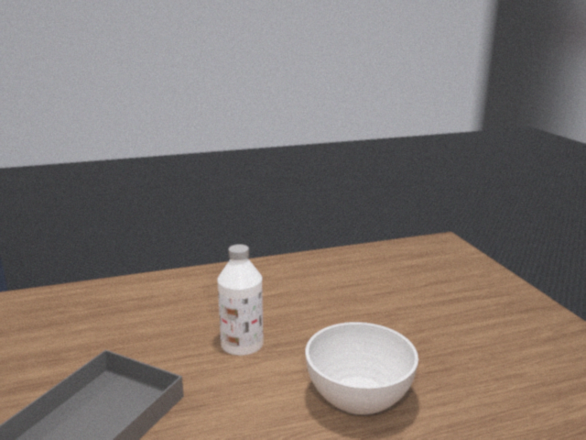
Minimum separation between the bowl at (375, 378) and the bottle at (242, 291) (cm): 11.2 centimeters
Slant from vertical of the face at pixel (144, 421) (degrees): 0 deg
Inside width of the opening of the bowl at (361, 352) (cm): 14.7 centimeters
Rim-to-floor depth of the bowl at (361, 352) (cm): 7.1 centimeters
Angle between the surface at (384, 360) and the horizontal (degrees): 58 deg
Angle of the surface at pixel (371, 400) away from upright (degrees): 13 deg
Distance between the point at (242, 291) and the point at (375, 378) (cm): 23.7 centimeters
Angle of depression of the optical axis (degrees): 22 deg
